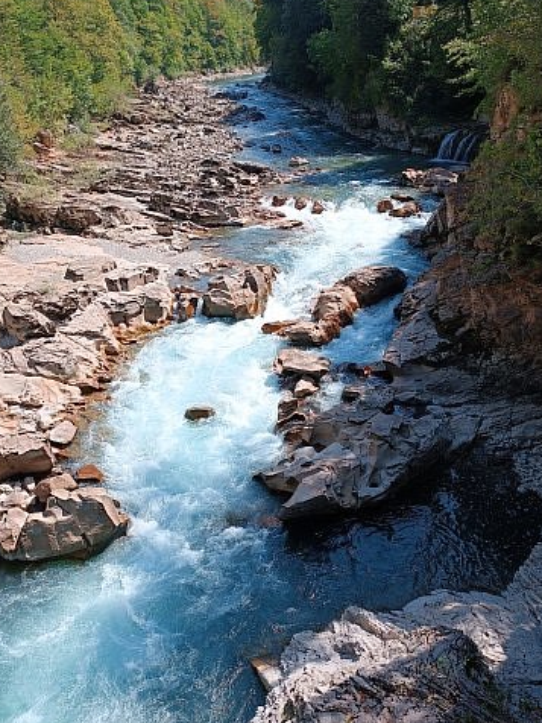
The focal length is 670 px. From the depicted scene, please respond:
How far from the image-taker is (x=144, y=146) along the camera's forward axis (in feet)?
118

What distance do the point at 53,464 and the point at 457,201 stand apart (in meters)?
11.7

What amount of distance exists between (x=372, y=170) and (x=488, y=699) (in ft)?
84.5

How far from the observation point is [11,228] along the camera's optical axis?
21.8 metres

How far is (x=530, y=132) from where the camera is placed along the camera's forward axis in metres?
10.6

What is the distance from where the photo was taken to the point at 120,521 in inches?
398

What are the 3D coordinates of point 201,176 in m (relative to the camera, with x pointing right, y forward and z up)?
(-2.96, 28.33, 7.81)

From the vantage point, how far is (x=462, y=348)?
12871mm

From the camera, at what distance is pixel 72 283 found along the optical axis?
16.9m

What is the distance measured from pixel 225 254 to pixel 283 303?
161 inches

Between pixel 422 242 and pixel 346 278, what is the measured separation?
3.82 metres

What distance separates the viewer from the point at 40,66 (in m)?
35.0

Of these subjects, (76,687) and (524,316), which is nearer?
(76,687)

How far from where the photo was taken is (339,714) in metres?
5.73

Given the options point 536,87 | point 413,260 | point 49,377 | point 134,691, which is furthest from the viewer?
point 413,260

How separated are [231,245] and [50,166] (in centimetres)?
1229

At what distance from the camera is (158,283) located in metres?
17.9

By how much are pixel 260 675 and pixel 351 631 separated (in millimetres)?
1195

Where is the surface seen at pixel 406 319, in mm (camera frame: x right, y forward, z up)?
(2969, 14719, 918)

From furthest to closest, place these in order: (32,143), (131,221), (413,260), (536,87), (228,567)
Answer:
(32,143) > (131,221) > (413,260) > (536,87) > (228,567)

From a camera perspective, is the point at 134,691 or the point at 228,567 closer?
the point at 134,691

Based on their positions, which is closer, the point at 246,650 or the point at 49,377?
the point at 246,650

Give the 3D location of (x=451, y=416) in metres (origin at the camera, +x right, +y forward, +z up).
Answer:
(3.10, 11.51, -0.95)
